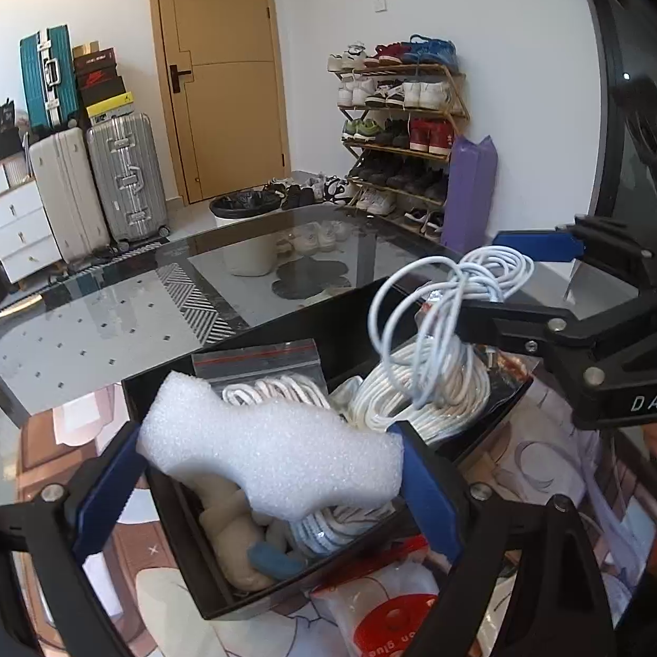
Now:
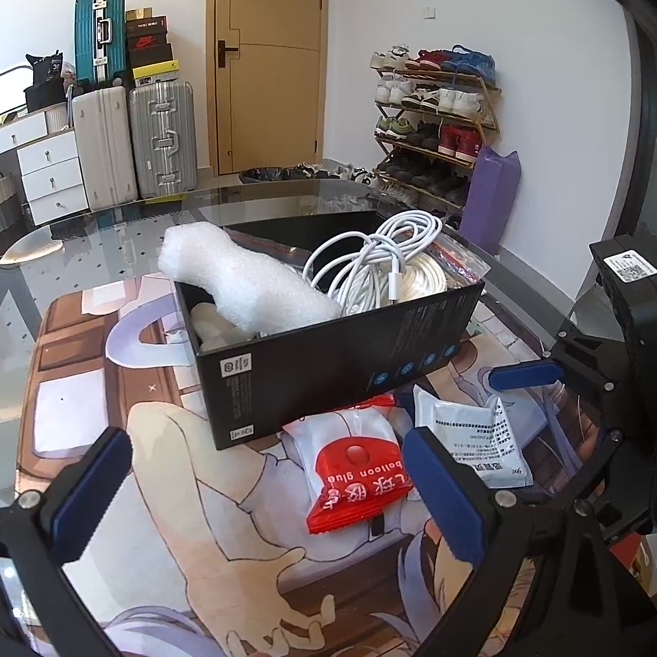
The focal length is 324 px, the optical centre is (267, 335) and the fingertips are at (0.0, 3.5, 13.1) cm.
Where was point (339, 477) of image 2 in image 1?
[380, 650]
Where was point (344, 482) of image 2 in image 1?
[385, 652]
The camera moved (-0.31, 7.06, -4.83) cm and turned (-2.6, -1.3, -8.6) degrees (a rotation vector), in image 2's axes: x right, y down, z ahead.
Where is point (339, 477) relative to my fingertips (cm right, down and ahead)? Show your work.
Same point in image 1: (380, 650)
Lens distortion: too large to triangulate
Depth ≈ 13.4 cm
Right of the camera ≈ 3.2 cm
Down from the camera ≈ 6.5 cm
Offset = (right, down, depth) - fingertips = (3.2, 6.5, 13.4) - (0.0, 3.5, 13.1) = (3.2, 3.0, 0.3) cm
Between the fingers? no
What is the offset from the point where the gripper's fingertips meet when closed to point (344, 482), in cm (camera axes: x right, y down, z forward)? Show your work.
Same point in image 1: (385, 652)
Lens distortion: too large to triangulate
Depth ≈ 13.2 cm
Right of the camera ≈ 3.4 cm
Down from the camera ≈ 6.6 cm
Offset = (right, down, depth) - fingertips = (3.4, 6.6, 13.2) - (0.0, 3.5, 13.1) = (3.4, 3.1, 0.1) cm
Between the fingers? no
